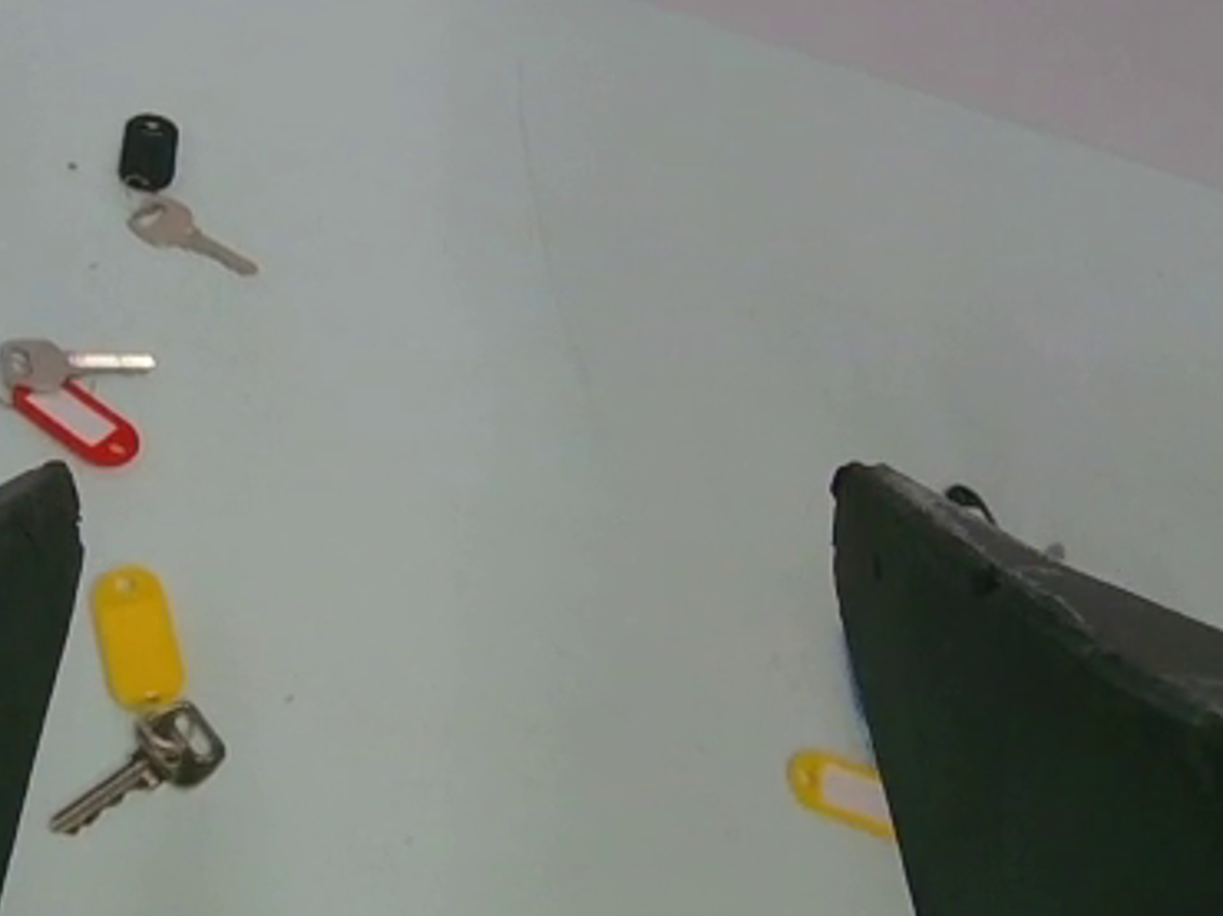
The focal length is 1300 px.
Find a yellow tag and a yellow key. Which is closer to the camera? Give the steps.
Yellow tag: at (831, 782), depth ≈ 45.9 cm
Yellow key: at (140, 656), depth ≈ 39.4 cm
Depths: 39.4 < 45.9
Closer to the camera: yellow key
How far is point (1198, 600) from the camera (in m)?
0.603
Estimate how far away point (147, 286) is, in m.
0.497
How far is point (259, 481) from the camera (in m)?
0.457
